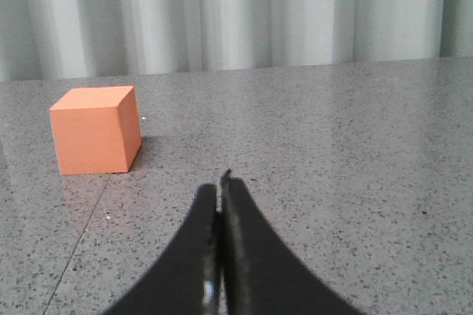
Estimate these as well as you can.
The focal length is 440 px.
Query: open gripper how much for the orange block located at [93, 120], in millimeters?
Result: 81 mm
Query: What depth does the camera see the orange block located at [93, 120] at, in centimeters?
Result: 38.1 cm
